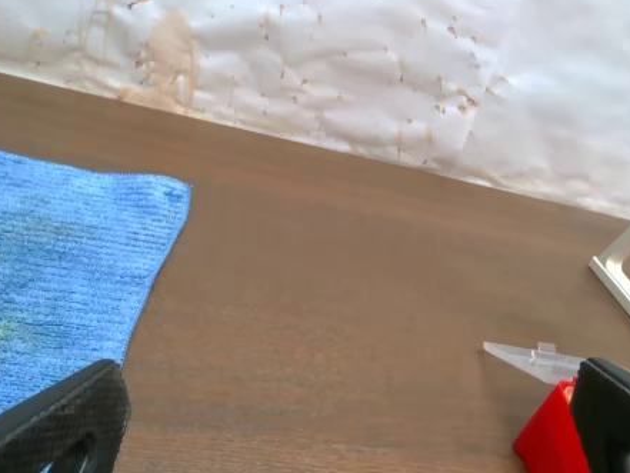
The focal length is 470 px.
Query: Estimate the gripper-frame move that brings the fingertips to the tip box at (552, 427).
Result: right: 0.116 m, down: 0.155 m and forward: 0.122 m
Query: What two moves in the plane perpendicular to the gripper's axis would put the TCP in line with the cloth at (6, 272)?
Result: left: 0.227 m and down: 0.090 m
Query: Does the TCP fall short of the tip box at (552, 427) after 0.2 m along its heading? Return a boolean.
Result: false
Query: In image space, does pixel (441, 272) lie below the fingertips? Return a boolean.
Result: false
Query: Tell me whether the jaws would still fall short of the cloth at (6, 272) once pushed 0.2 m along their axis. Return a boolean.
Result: false
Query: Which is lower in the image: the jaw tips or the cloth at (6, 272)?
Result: the jaw tips
